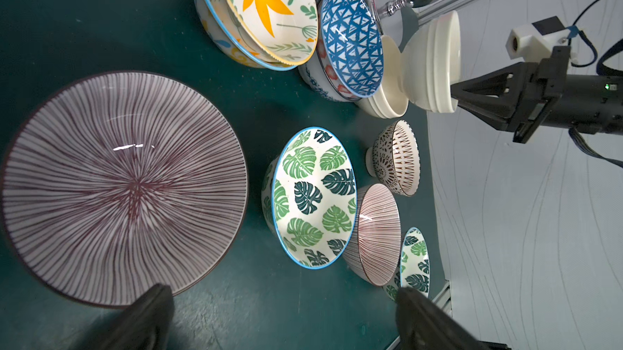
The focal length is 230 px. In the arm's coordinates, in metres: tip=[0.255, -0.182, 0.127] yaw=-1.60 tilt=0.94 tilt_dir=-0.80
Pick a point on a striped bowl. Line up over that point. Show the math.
Striped bowl: at (123, 188)
Spot straight below the gripper: (214, 270)
Error right in the picture ~ -0.041 m
Error up in the picture ~ 0.046 m
Picture right, in the arm's axes = (cos(yaw), sin(yaw)) = (cos(-1.60), sin(-1.60)) = (-0.029, -1.000)
Picture up, in the arm's axes = (-sin(yaw), cos(yaw)) = (1.000, -0.029)
Move = error right * picture right + error up * picture up = -0.041 * (-0.029, -1.000) + 0.046 * (1.000, -0.029) = (0.047, 0.040) m
Goal = tip + move = (0.255, -0.182) + (0.047, 0.040) = (0.302, -0.142) m
Distance to move = sqrt(0.047**2 + 0.040**2) = 0.062 m
Lined up before the move (within 0.02 m)? 0.062 >= 0.02, so no
